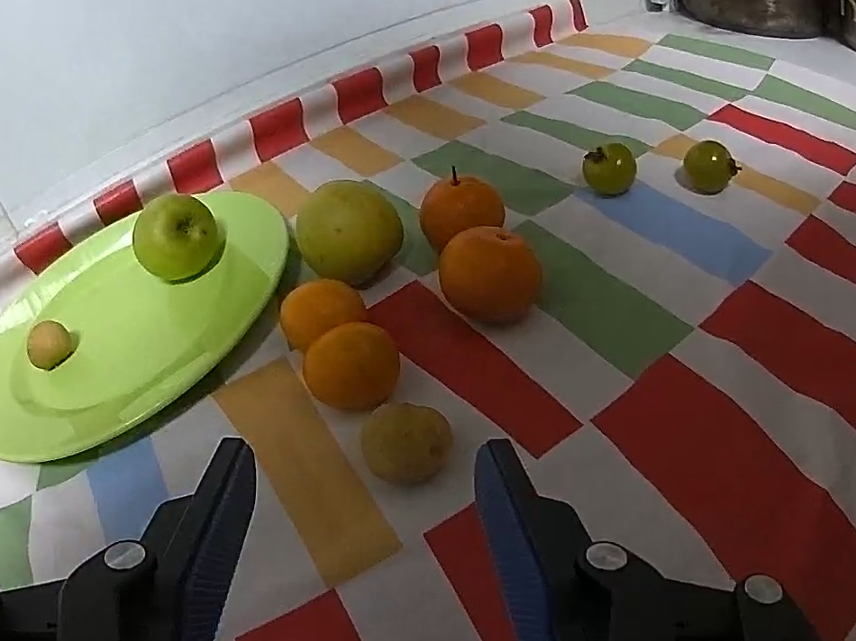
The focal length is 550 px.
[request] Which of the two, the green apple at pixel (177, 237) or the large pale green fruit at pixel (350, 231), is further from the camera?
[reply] green apple
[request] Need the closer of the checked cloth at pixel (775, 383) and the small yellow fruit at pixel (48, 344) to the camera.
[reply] checked cloth
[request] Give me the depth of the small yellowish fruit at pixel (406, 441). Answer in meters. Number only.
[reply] 0.166
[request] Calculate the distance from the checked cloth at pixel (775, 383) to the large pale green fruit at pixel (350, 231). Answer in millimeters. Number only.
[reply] 185
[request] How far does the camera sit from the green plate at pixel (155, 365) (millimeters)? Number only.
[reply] 258
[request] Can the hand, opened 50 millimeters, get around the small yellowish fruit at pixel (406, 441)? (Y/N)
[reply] Y
